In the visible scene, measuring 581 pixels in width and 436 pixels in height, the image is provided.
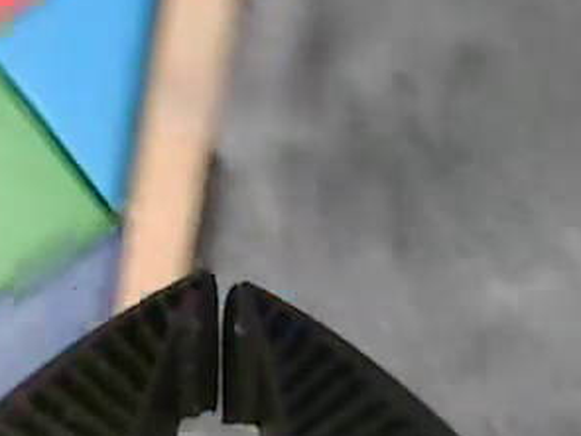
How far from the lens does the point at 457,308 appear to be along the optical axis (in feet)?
0.532

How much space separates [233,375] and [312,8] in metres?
0.061

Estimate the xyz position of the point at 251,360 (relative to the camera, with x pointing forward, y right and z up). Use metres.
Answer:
(0.115, -0.005, -0.018)

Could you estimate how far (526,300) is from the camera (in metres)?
0.162

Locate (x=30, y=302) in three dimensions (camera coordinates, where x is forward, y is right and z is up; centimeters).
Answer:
(15.0, -4.4, -1.4)

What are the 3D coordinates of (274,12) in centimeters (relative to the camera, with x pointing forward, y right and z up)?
(14.4, -0.3, 3.3)

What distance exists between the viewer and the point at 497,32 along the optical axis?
0.146m

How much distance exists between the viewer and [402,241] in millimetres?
158

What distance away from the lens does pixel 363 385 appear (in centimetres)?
10.6

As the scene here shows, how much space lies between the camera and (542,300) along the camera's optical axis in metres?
0.162

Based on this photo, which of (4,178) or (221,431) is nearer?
(4,178)

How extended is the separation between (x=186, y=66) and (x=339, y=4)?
1.08 inches

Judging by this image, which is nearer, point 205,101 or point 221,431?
point 205,101

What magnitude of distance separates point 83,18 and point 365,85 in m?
0.047

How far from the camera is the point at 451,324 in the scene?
163 mm

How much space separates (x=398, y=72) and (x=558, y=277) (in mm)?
47

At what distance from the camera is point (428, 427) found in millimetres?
98

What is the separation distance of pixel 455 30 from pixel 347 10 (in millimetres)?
18

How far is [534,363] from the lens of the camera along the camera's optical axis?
0.166 m

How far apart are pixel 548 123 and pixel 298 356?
0.217 feet

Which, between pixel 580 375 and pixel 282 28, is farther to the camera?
pixel 580 375
